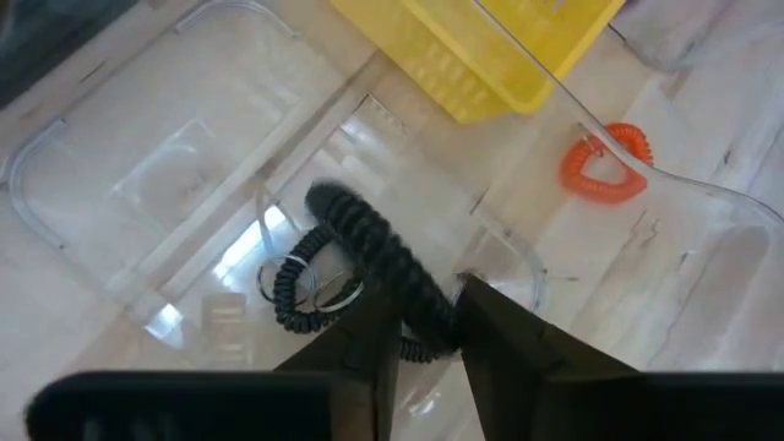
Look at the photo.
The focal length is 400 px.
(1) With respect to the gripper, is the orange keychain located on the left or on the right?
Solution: Right
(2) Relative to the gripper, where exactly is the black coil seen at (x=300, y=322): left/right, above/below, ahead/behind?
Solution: 5.0 cm to the left / 4.1 cm down / 4.7 cm forward
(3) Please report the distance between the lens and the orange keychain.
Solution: Roughly 22.3 cm
